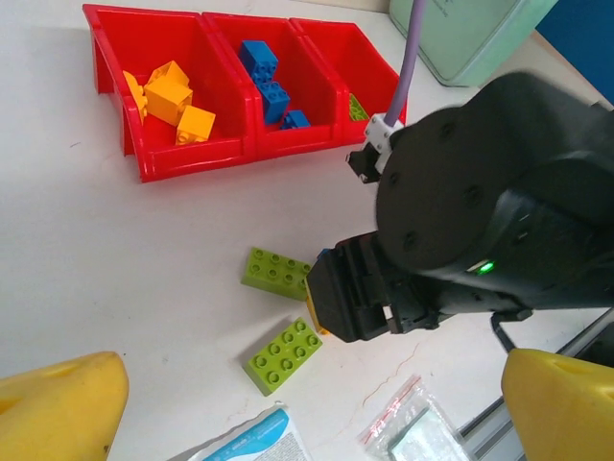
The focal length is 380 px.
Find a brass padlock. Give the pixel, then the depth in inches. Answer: I can't tell, because I don't see any brass padlock.
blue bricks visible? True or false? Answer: True.
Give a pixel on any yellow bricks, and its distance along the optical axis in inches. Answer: column 171, row 96, 16 inches
